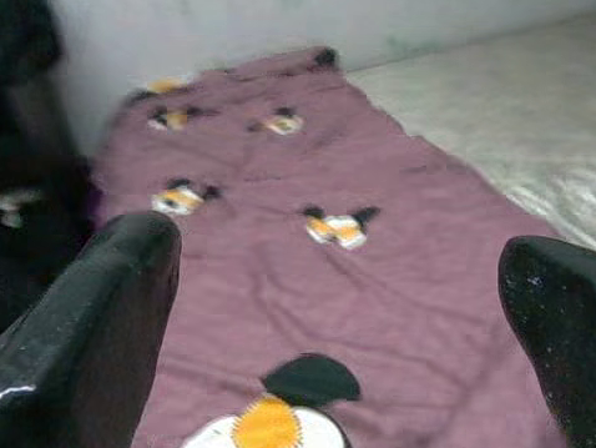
How much farther off is point (x=365, y=424) than point (x=137, y=406)? Tell me briefly.
The depth gap between point (x=137, y=406) and the farther point (x=365, y=424) is 0.395 meters.
the depth at point (x=404, y=210)? Tell me briefly.
Looking through the camera, point (x=404, y=210) is about 0.787 meters away.
Measure the straight-line distance from point (x=231, y=126) to point (x=151, y=124). Tell me briefly.
Point (x=151, y=124) lies at a distance from point (x=231, y=126) of about 0.213 meters.
Which is closer to the camera if you compare point (x=326, y=288) and point (x=151, y=124)? Tell me briefly.
Between point (x=326, y=288) and point (x=151, y=124), the lens is nearest to point (x=326, y=288).
What is the depth value of point (x=296, y=305)? Tell me briefly.
Point (x=296, y=305) has a depth from the camera of 0.640 meters.
camera to point (x=231, y=126) distance pls
Tell me briefly.
Point (x=231, y=126) lies at roughly 1.160 meters from the camera.
